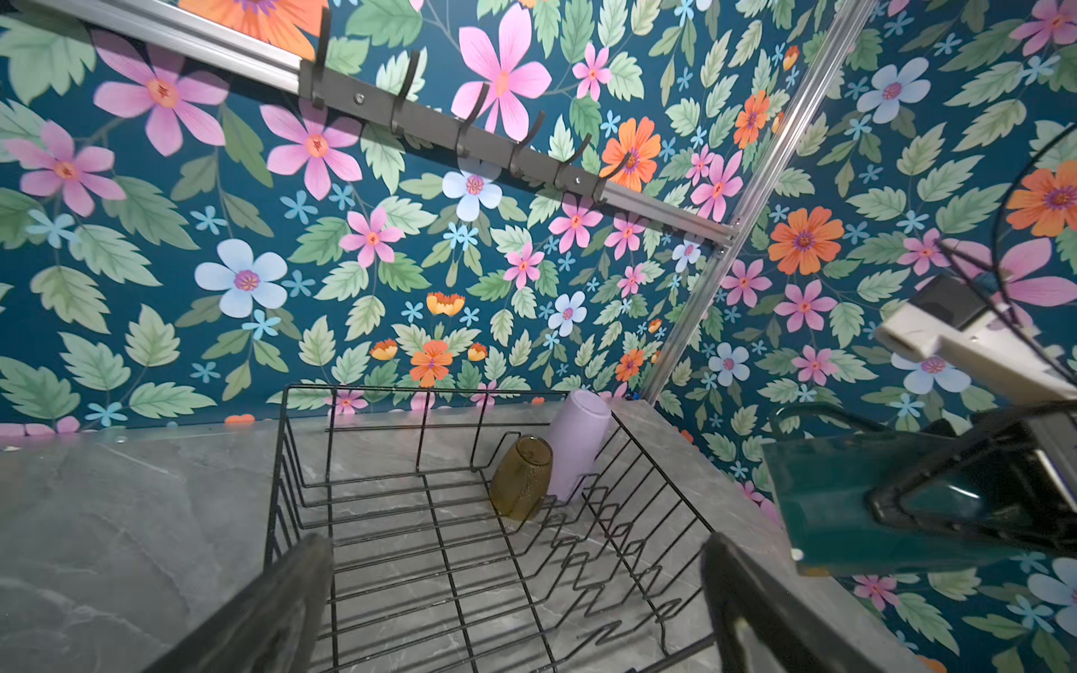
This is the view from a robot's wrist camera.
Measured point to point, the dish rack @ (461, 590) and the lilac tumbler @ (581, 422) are 223mm apart.
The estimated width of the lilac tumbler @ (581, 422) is 70mm.
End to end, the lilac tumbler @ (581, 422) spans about 142mm.
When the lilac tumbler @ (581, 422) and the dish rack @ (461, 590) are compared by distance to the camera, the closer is the dish rack.
